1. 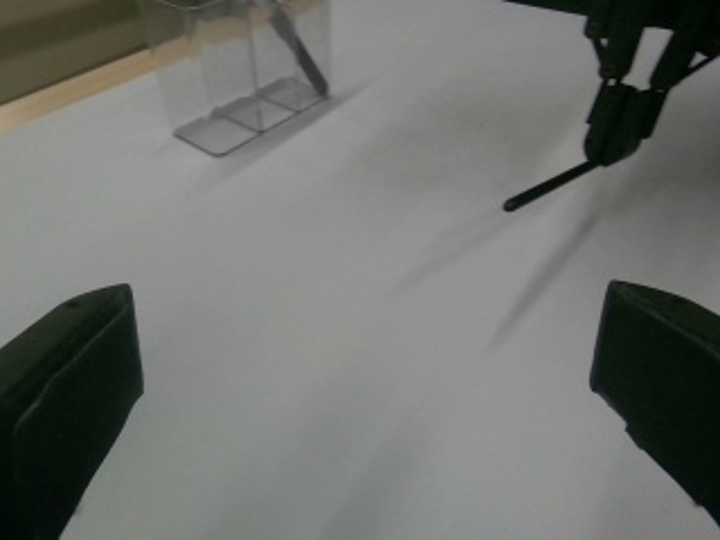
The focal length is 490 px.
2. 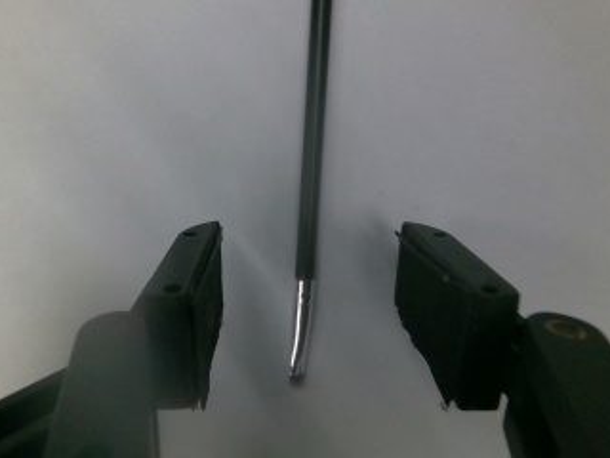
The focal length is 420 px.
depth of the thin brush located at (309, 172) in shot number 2 122 millimeters.
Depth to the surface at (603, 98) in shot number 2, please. 121 millimeters.
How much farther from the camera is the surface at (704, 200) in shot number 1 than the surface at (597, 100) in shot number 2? 198 millimeters.
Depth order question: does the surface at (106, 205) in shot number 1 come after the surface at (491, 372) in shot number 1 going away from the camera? Yes.
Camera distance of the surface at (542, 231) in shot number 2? 127 millimeters.
